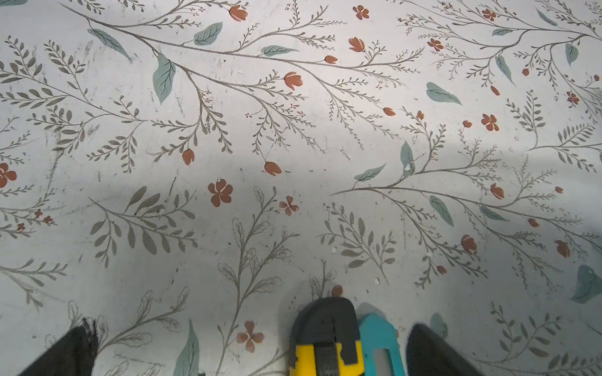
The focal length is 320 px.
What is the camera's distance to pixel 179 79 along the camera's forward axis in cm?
21.8

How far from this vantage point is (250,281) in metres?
0.191

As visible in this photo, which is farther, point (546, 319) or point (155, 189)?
point (546, 319)

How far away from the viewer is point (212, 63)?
9.12 inches

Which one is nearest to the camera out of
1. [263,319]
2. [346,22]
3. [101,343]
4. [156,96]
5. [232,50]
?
[101,343]

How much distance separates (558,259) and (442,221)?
0.089 meters

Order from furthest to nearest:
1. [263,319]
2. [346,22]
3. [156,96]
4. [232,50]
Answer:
1. [346,22]
2. [232,50]
3. [156,96]
4. [263,319]

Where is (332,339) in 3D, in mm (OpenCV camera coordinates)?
(14, 74, 180)

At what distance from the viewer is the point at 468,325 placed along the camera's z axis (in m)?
0.227

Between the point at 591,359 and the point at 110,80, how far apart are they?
0.360 m

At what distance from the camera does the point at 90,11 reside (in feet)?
0.696

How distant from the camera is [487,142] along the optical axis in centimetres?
28.9

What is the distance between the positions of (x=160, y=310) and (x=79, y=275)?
0.047m

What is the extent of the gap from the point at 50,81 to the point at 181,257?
143mm

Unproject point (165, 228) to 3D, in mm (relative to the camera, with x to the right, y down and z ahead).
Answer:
(-81, 23, 183)

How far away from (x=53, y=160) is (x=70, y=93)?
0.046 m

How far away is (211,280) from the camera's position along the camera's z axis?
0.602ft

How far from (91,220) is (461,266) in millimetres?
238

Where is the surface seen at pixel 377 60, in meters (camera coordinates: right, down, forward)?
(0.064, -0.104, 0.284)

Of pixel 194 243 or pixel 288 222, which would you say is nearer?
pixel 194 243

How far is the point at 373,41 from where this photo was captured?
29.1 centimetres

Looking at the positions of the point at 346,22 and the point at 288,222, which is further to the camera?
the point at 346,22

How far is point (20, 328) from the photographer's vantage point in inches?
5.70
